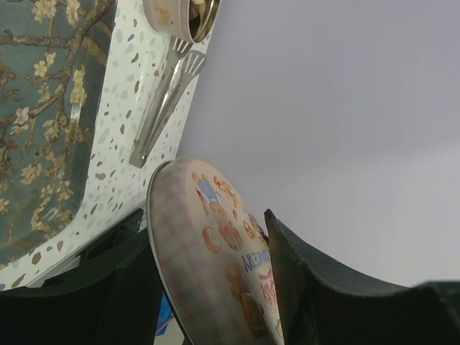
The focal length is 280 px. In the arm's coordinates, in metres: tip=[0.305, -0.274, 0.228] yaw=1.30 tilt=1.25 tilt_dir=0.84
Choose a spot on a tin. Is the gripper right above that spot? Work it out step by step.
Tin: pixel (180, 16)
Going straight down, the gripper lands: left of the image
Offset right in the image: about 0.252 m
Offset up in the image: about -0.147 m
Image right, in the arm's axes = (cos(yaw), sin(yaw)) = (cos(1.30), sin(1.30)) = (0.267, 0.964)
Image up, in the arm's axes = (-sin(yaw), cos(yaw)) = (-0.964, 0.267)
Move = offset right * image right + offset up * image up = 0.252 * (0.267, 0.964) + (-0.147) * (-0.964, 0.267) = (0.209, 0.204) m
Goal = tip + move = (0.305, -0.274) + (0.209, 0.204) = (0.514, -0.070) m
Length of the move = sqrt(0.209^2 + 0.204^2) = 0.292 m
Lined up (within 0.02 m)? 0.292 >= 0.02, so no
